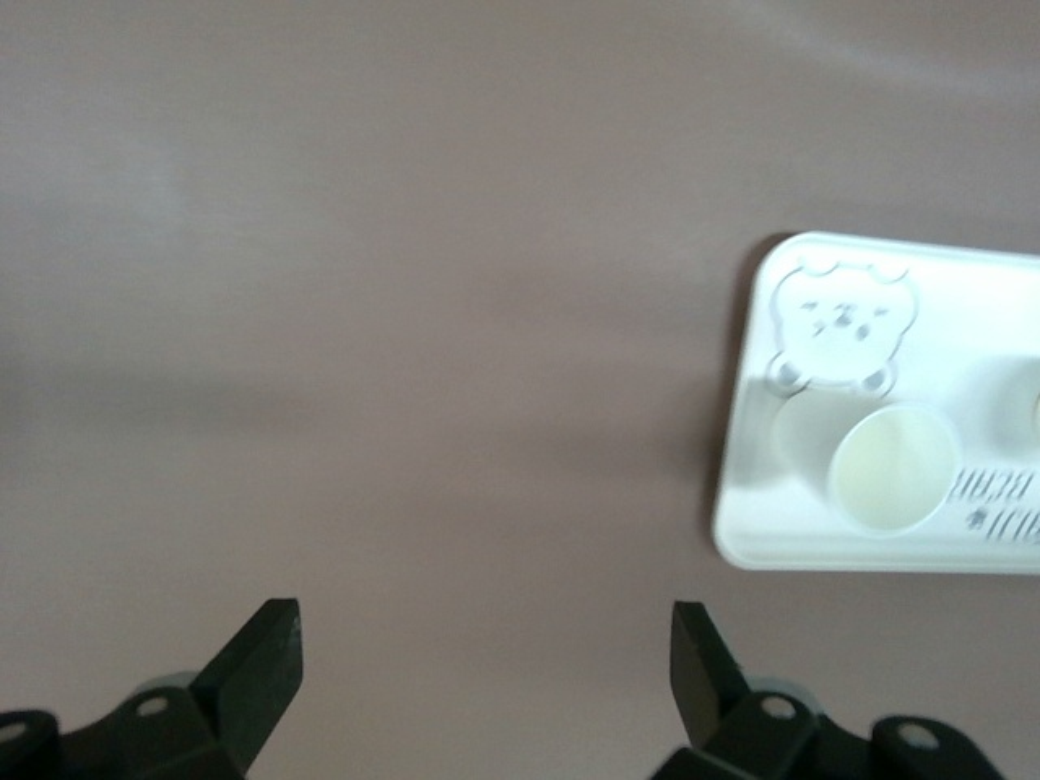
the tray located at (813, 546) camera distance: 0.43 m.
true width of the cup located at (889, 468): 0.10 m.
the cup located at (889, 468) camera range: 0.35 m.
